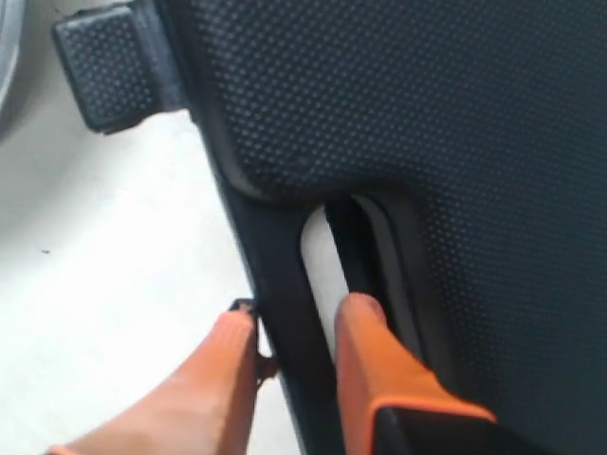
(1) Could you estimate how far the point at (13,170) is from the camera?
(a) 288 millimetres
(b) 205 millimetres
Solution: b
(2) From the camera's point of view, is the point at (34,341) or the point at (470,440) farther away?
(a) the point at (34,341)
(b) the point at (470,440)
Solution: a
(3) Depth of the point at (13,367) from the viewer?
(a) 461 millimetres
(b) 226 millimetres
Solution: b
